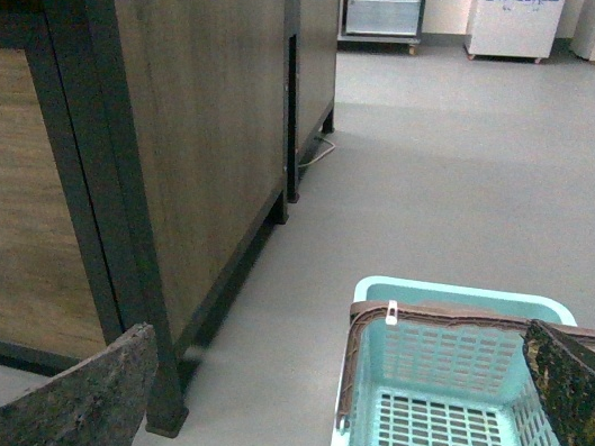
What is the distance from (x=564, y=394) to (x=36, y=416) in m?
0.092

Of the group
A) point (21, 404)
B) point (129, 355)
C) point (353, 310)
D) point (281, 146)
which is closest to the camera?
point (21, 404)

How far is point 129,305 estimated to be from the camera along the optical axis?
516 mm

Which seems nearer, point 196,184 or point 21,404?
point 21,404

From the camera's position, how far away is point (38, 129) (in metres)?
0.439

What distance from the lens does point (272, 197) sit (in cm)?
106.8

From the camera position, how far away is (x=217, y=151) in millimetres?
691

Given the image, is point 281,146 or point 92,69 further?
point 281,146

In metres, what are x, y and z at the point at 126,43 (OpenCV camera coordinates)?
(-0.160, -0.168, 0.422)

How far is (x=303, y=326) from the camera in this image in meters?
0.852

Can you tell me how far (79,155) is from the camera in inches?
17.10

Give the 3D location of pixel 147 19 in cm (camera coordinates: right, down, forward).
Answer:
(-15.1, -20.5, 45.6)

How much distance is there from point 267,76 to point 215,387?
0.598 m

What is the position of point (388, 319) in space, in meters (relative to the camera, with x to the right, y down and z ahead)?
(0.111, 0.118, 0.543)

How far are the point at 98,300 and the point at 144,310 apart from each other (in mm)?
65

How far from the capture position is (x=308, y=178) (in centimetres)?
147.9

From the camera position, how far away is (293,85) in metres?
1.146

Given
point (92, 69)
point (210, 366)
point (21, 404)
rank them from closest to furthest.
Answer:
point (21, 404), point (92, 69), point (210, 366)

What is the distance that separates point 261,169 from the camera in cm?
94.4

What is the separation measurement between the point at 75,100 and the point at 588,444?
0.436m

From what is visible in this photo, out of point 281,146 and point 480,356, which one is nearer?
point 480,356

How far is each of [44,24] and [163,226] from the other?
9.52 inches

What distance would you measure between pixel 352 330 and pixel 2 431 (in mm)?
495
